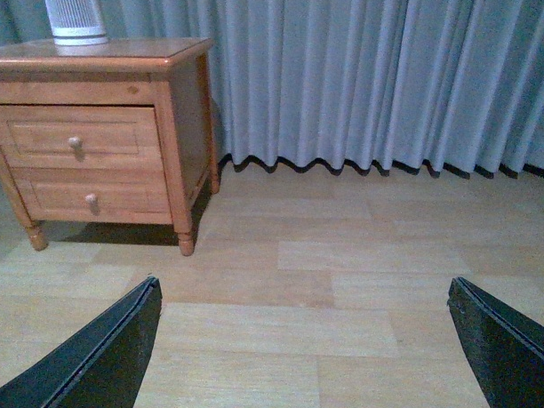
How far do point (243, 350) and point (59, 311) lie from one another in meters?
0.431

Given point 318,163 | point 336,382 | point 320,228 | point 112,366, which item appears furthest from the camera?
point 318,163

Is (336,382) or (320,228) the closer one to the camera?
(336,382)

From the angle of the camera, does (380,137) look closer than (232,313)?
No

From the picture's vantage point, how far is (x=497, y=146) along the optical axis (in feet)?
3.771

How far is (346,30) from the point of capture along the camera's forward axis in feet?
3.594

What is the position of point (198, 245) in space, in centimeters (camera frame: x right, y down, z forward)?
(-21.0, 12.0, 101.4)

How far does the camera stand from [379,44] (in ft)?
3.520

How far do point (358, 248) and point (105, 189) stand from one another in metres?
0.682

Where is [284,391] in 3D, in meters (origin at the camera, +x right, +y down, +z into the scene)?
(0.022, 0.340, 0.631)

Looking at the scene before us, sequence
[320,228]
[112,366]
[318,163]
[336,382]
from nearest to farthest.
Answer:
[112,366], [336,382], [320,228], [318,163]

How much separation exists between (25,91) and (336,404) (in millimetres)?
869

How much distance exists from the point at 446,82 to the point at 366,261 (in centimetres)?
64.1

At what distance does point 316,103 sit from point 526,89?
63.9cm

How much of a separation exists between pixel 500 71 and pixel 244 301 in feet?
3.212

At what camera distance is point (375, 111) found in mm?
1202

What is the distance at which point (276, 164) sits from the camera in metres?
1.486

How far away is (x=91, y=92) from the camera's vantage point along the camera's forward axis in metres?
0.734

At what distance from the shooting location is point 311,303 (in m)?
0.825

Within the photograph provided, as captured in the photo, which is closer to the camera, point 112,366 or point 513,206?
point 112,366

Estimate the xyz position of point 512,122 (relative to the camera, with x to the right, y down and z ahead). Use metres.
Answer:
(0.770, -0.262, 1.125)

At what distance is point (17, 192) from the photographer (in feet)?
2.813

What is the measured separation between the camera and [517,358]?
75mm
